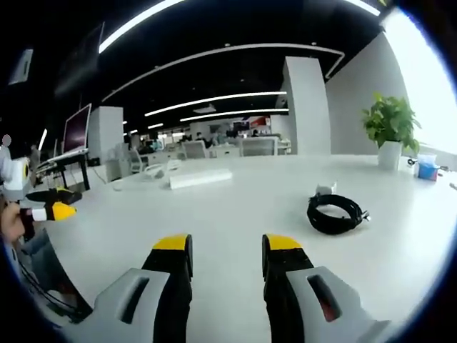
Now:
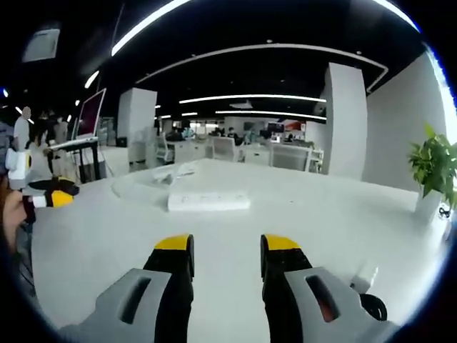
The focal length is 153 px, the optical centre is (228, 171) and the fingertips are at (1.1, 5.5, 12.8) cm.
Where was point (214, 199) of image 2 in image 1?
[205, 175]
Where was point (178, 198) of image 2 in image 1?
[176, 178]
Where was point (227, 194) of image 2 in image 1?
[214, 171]
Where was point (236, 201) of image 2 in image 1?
[224, 173]
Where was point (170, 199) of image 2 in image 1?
[170, 180]
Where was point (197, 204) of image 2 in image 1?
[192, 180]
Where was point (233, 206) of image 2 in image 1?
[221, 176]
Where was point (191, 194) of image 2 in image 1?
[186, 175]
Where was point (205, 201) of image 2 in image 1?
[200, 175]
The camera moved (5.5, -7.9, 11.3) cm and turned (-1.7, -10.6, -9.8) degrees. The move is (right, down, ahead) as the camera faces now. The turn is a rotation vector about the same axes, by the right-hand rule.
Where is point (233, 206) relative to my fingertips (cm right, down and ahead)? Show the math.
Same point in image 1: (221, 176)
Lens distortion: small
Without the rotation = (221, 176) rotated by (1.7, 10.6, 9.8) degrees = (249, 173)
Disparity in y = 173 − 206 = -33 px
Pixels from centre = 173 − 171 = 2 px
Depth = (focal length × move down − pixels from centre × move ahead) ÷ disparity = (153 × (-7.9) − 2 × 11.3) ÷ (-33) = (-1208.7 − 22.6) ÷ (-33) = -1231.3 ÷ (-33) = 37.3 cm
Right of the camera = (x − centre x) × depth ÷ focal length = (233 − 228) × 37.3 ÷ 153 = 1.2 cm
Down from the camera = (y − centre y) × depth ÷ focal length = (206 − 171) × 37.3 ÷ 153 = 8.5 cm
From the fingertips = (right, down, depth) − fingertips = (1.2, 8.5, 37.3) − (1.1, 5.5, 12.8) = (0.1, 3.0, 24.5) cm
Would closing now pinch that exact spot? no
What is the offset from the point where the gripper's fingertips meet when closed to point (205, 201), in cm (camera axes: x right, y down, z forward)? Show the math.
Same point in image 1: (200, 175)
Lens distortion: small
Without the rotation = (200, 175) rotated by (1.7, 10.6, 9.8) degrees = (229, 168)
Disparity in y = 168 − 201 = -33 px
Pixels from centre = 168 − 171 = -3 px
Depth = (focal length × move down − pixels from centre × move ahead) ÷ disparity = (153 × (-7.9) − (-3) × 11.3) ÷ (-33) = (-1208.7 − (-33.9)) ÷ (-33) = -1174.8 ÷ (-33) = 35.6 cm
Right of the camera = (x − centre x) × depth ÷ focal length = (205 − 228) × 35.6 ÷ 153 = -5.4 cm
Down from the camera = (y − centre y) × depth ÷ focal length = (201 − 171) × 35.6 ÷ 153 = 7.0 cm
From the fingertips = (right, down, depth) − fingertips = (-5.4, 7.0, 35.6) − (1.1, 5.5, 12.8) = (-6.5, 1.5, 22.8) cm
Would closing now pinch that exact spot? no
